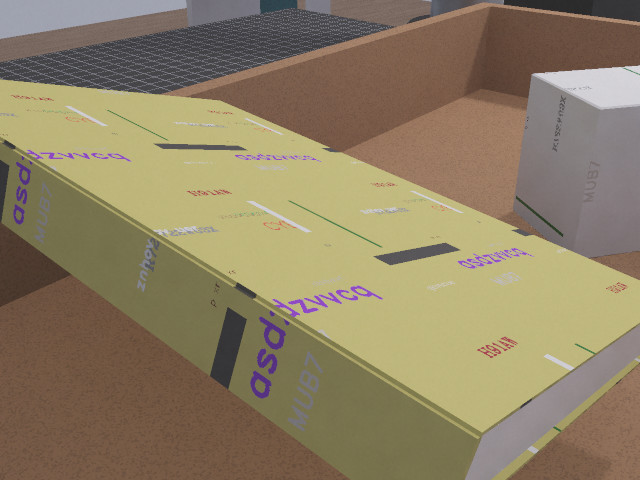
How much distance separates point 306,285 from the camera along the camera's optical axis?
16.7cm

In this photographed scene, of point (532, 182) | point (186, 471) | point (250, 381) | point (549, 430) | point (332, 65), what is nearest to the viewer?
point (250, 381)

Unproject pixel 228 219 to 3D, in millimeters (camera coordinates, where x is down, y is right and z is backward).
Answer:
(-6, -25, -196)

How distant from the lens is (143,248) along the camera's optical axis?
17.4 centimetres

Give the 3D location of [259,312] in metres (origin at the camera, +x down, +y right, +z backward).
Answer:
(0.015, -0.013, -0.153)

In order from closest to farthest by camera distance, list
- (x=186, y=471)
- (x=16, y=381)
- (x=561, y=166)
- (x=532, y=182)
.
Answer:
(x=186, y=471), (x=16, y=381), (x=561, y=166), (x=532, y=182)

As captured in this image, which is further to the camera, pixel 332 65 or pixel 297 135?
pixel 332 65

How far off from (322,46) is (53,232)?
0.65m

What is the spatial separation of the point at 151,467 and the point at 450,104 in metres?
0.44

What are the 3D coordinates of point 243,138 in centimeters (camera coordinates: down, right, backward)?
(-4.3, -3.2, -30.2)

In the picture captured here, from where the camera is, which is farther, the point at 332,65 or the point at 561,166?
the point at 332,65

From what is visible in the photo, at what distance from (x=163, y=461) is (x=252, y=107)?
0.772 feet

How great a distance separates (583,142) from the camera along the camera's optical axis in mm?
351

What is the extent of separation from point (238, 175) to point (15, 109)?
79 millimetres

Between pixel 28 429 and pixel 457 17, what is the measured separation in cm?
45.7

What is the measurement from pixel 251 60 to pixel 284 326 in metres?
0.64

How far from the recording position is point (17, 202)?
0.21m

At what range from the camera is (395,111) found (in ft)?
1.80

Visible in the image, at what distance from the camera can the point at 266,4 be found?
2.04 meters

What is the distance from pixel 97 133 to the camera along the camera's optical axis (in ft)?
0.80

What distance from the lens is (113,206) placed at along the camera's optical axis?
18.1cm

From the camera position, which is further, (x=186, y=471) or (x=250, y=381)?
(x=186, y=471)

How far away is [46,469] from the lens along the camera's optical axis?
0.808 feet
